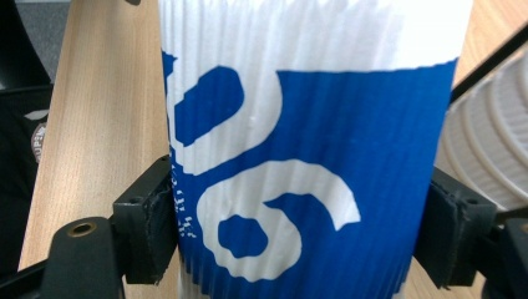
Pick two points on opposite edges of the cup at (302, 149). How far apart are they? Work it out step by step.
Physical size ≈ 5.6 cm
Edge pixels: (171, 149), (435, 149)
Apparent size = 435 - 171 = 264 px
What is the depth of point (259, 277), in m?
0.061
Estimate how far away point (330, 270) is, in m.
0.057
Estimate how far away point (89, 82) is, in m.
0.189
